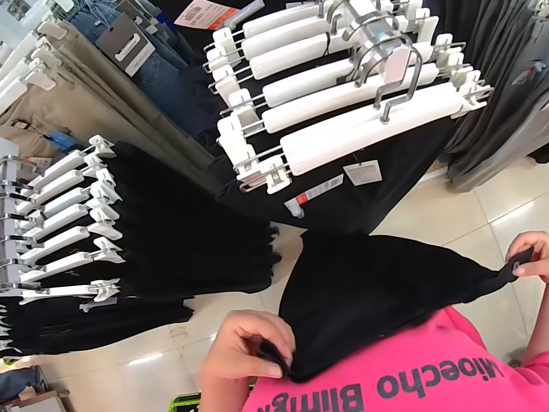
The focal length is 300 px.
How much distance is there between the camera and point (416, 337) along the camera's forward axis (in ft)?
0.759

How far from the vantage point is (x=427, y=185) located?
129.9cm

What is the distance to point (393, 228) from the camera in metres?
1.284

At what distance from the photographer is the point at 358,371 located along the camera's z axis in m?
0.217

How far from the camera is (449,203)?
123.5 cm

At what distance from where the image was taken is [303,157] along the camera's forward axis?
0.273 m

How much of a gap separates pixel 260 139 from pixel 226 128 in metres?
0.039

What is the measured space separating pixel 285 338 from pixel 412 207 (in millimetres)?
1208

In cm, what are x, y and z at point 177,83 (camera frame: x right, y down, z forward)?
(-24.8, -29.3, 64.6)

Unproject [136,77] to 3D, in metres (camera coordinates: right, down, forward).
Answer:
(-0.310, -0.271, 0.543)

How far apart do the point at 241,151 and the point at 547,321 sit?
1.559ft

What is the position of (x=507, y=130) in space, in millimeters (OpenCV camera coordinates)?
(587, -212, 572)

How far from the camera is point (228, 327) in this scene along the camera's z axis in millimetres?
277

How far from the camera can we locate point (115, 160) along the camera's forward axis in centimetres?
42.2

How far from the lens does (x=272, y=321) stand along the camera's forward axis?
0.857 feet

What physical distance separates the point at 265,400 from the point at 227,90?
320 millimetres
